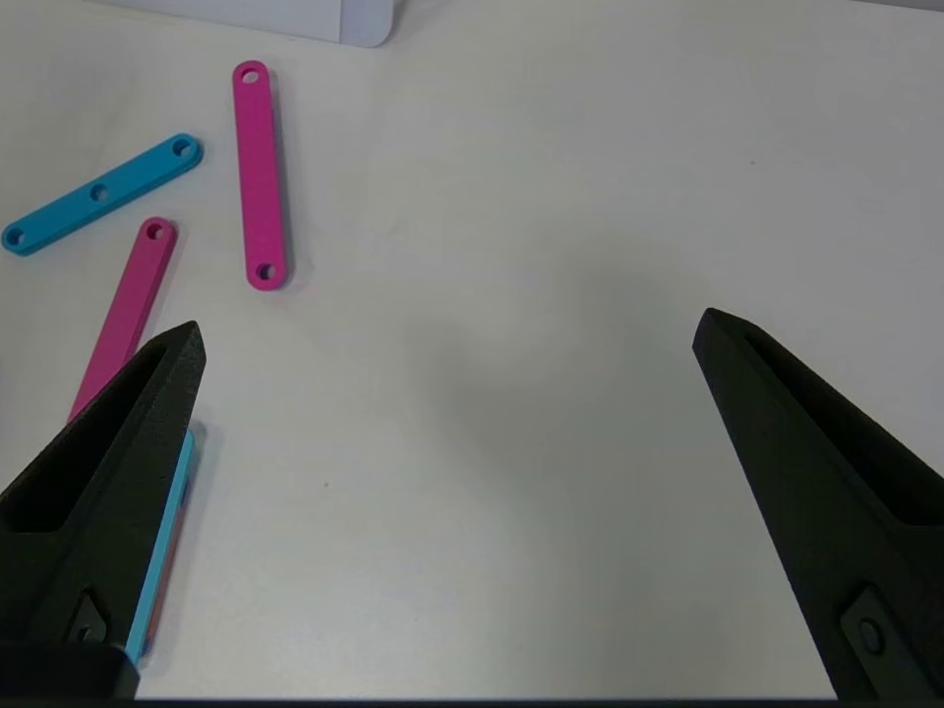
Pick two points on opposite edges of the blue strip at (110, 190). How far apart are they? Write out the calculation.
True span ≈ 12.0 cm
Opposite edges: (5, 248), (199, 143)
Span in pixels = √((199 - 5)² + (248 - 143)²) = 221 px
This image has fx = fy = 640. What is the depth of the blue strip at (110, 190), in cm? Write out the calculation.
Distance = focal length × true span / span in pixels = 640 × 12.0 / 221 = 34.8 cm
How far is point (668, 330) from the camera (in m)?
0.305
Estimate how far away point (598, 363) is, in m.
0.305
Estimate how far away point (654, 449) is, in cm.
29.3
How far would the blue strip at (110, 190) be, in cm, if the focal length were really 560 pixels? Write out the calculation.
Distance = focal length × true span / span in pixels = 560 × 12.0 / 221 = 30.4 cm
